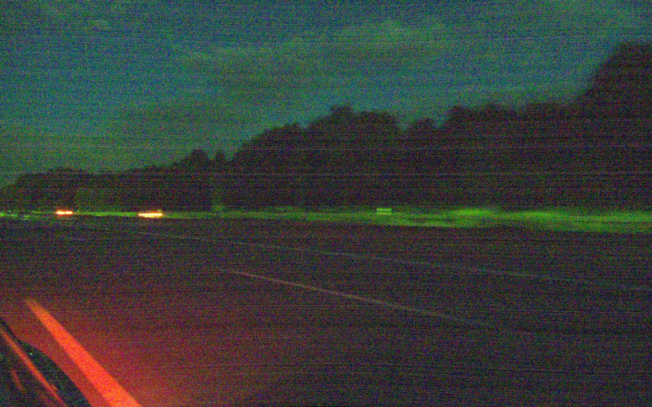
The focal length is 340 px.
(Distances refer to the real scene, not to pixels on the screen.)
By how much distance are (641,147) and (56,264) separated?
4545 cm

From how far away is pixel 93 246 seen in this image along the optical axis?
45.5 ft

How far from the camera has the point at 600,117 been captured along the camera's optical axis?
38884 mm

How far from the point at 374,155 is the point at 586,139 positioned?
29301mm

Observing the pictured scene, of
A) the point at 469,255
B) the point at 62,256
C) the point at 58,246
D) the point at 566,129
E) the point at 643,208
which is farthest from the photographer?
the point at 566,129

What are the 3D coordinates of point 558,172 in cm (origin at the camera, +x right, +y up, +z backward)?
(2251, 271, -3211)

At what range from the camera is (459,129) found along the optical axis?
57633mm

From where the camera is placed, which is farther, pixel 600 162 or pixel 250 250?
pixel 600 162

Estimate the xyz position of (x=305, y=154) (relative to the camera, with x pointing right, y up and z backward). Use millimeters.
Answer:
(-3259, 9736, -70078)

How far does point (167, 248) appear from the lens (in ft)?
41.3

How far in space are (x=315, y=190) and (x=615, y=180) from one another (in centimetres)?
4758

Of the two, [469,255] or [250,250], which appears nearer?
[469,255]

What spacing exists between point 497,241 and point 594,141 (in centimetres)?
4229

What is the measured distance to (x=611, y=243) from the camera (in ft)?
23.4

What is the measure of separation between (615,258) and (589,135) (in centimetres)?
4569

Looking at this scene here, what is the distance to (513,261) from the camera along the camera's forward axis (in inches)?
323

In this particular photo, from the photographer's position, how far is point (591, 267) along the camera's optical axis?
23.7 feet

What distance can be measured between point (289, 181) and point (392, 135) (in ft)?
75.0

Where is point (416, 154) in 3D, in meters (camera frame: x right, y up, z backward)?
(17.96, 8.81, -63.55)

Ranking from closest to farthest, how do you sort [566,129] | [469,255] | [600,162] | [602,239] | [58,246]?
[602,239], [469,255], [58,246], [600,162], [566,129]

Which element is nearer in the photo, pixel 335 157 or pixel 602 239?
pixel 602 239

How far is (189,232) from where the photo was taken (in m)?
19.2

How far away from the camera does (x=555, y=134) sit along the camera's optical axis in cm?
4205
